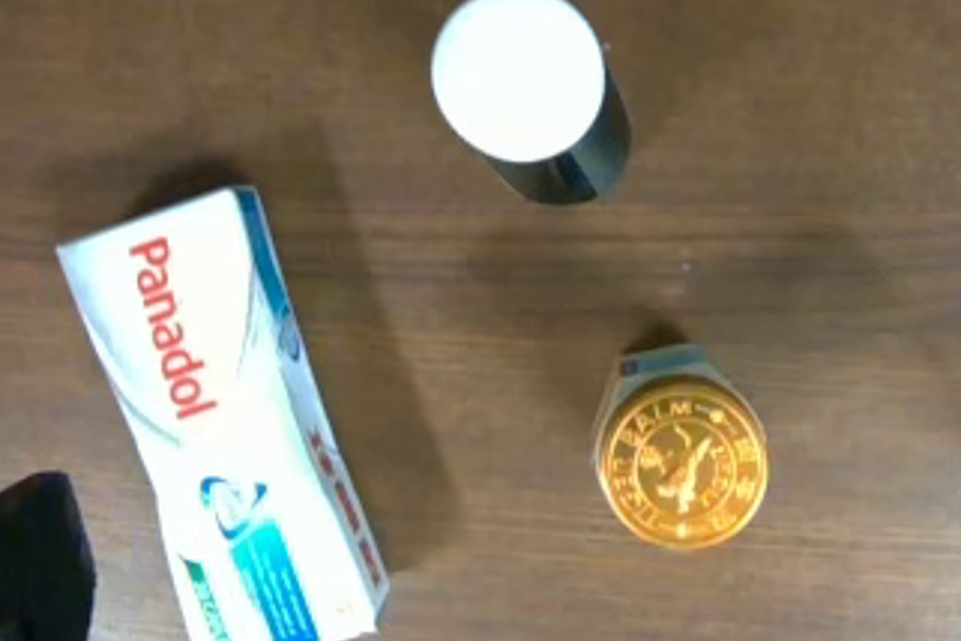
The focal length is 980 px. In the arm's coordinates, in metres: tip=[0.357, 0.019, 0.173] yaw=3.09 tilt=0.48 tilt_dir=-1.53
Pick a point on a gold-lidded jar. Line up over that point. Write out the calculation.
Gold-lidded jar: at (678, 429)
Going straight down, the gripper lands at: (592, 313)
Gap right in the image ≈ 0.021 m
Gap up in the image ≈ -0.020 m
Image right, in the arm's axes = (cos(yaw), sin(yaw)) = (cos(3.09), sin(3.09)) = (-0.999, 0.052)
Image up, in the arm's axes = (-sin(yaw), cos(yaw)) = (-0.052, -0.999)
Move = gap right × image right + gap up × image up = 0.021 × (-0.999, 0.052) + (-0.020) × (-0.052, -0.999) = (-0.020, 0.021) m
Target = tip + move = (0.357, 0.019) + (-0.020, 0.021) = (0.337, 0.040) m
Distance to move = √((-0.020)² + 0.021²) = 0.029 m
Lined up before moving (within 0.02 m)? 0.029 ≥ 0.02, so no
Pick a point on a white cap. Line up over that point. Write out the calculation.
White cap: at (519, 52)
Going straight down, the gripper lands at: (592, 313)
Gap right in the image ≈ -0.011 m
Gap up in the image ≈ 0.058 m
Image right, in the arm's axes = (cos(yaw), sin(yaw)) = (cos(3.09), sin(3.09)) = (-0.999, 0.052)
Image up, in the arm's axes = (-sin(yaw), cos(yaw)) = (-0.052, -0.999)
Move = gap right × image right + gap up × image up = -0.011 × (-0.999, 0.052) + 0.058 × (-0.052, -0.999) = (0.008, -0.059) m
Target = tip + move = (0.357, 0.019) + (0.008, -0.059) = (0.365, -0.040) m
Distance to move = √(0.008² + (-0.059)²) = 0.060 m
Lined up before moving (within 0.02 m)? 0.060 ≥ 0.02, so no
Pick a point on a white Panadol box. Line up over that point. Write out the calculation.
White Panadol box: at (279, 579)
Going straight down, the gripper lands at: (592, 313)
Gap right in the image ≈ -0.080 m
Gap up in the image ≈ -0.066 m
Image right, in the arm's axes = (cos(yaw), sin(yaw)) = (cos(3.09), sin(3.09)) = (-0.999, 0.052)
Image up, in the arm's axes = (-sin(yaw), cos(yaw)) = (-0.052, -0.999)
Move = gap right × image right + gap up × image up = -0.080 × (-0.999, 0.052) + (-0.066) × (-0.052, -0.999) = (0.083, 0.062) m
Target = tip + move = (0.357, 0.019) + (0.083, 0.062) = (0.440, 0.081) m
Distance to move = √(0.083² + 0.062²) = 0.104 m
Lined up before moving (within 0.02 m)? 0.104 ≥ 0.02, so no
